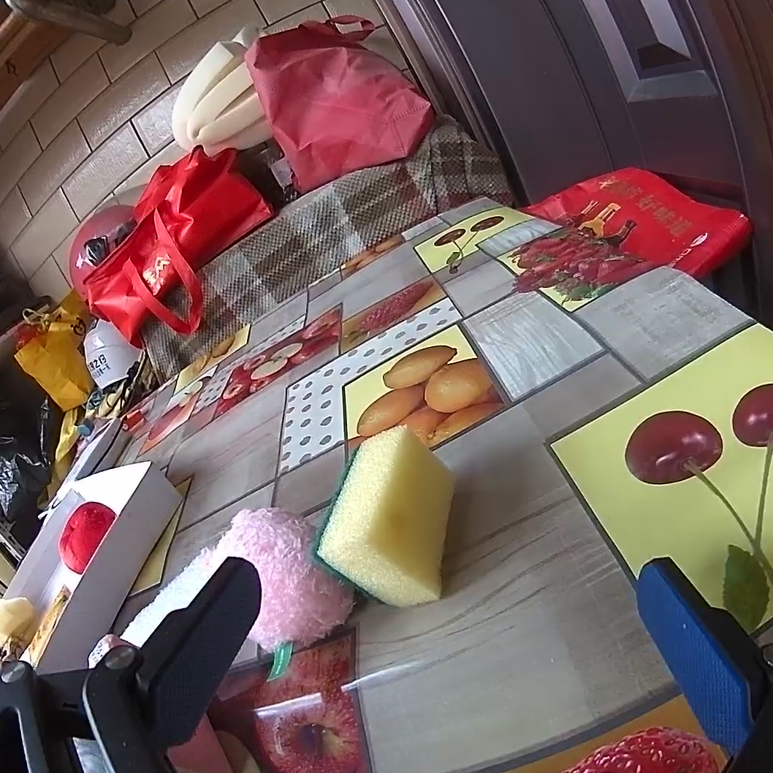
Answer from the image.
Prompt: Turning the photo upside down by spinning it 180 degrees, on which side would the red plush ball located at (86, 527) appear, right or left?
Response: right

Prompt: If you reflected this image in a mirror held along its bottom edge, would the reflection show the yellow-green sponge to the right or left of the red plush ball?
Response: right

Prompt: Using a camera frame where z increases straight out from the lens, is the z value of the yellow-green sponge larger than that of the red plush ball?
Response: no

